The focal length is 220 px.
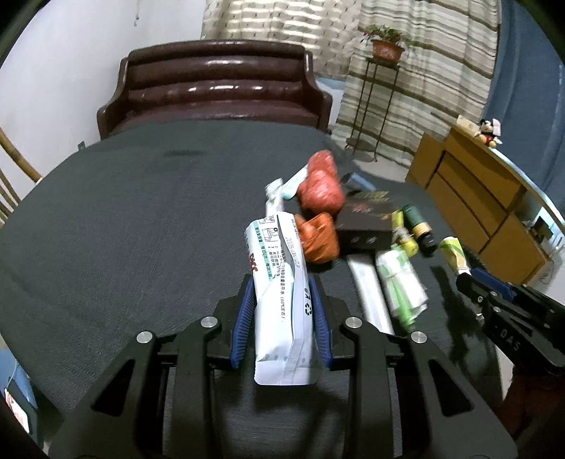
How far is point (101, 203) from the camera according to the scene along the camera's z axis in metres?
0.21

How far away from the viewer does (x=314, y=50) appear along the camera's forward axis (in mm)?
1594

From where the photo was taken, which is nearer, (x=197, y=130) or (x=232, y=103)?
(x=197, y=130)

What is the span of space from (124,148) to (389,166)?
6.657 ft

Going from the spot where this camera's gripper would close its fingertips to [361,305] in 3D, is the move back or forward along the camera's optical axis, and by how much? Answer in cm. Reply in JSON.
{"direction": "forward", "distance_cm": 3.1}

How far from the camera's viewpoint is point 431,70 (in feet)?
3.82

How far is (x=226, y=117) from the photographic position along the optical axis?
137.8 centimetres

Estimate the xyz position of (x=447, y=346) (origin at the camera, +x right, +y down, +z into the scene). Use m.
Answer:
(0.146, 0.105, 0.131)

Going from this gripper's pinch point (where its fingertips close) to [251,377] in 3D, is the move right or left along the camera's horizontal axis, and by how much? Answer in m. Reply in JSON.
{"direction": "left", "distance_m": 0.020}

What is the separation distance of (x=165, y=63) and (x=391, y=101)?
206.5 centimetres

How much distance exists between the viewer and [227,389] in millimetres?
105

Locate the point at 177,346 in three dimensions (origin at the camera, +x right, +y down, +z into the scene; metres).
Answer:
(-0.039, 0.043, 0.065)

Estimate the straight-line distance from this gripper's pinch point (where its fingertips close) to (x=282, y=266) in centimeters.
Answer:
2.9

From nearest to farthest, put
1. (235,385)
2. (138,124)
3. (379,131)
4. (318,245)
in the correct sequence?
(235,385) → (318,245) → (138,124) → (379,131)

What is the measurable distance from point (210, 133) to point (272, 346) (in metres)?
0.45

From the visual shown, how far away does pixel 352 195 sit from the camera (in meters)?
0.24

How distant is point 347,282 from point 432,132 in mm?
2003

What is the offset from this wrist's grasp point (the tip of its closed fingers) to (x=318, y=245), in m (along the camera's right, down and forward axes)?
(0.028, -0.021, 0.041)

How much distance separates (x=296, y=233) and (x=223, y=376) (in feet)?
0.33

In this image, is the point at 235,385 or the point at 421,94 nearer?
the point at 235,385

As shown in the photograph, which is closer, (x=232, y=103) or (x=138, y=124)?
(x=138, y=124)

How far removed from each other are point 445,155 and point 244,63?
1.81m

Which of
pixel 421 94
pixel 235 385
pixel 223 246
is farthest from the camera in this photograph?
pixel 421 94

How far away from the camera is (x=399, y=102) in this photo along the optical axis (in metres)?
1.55

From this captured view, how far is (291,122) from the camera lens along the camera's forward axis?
154.7 centimetres

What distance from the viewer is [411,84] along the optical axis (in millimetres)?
1379

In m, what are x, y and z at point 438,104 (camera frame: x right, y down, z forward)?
(1.325, -1.069, 1.291)
